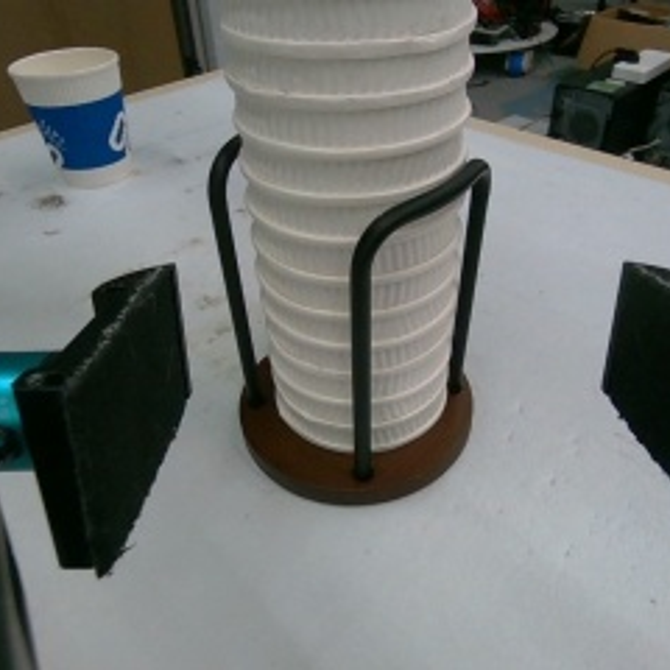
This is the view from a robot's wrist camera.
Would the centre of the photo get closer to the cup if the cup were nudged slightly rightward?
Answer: yes
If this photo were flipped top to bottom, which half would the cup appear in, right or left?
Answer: left
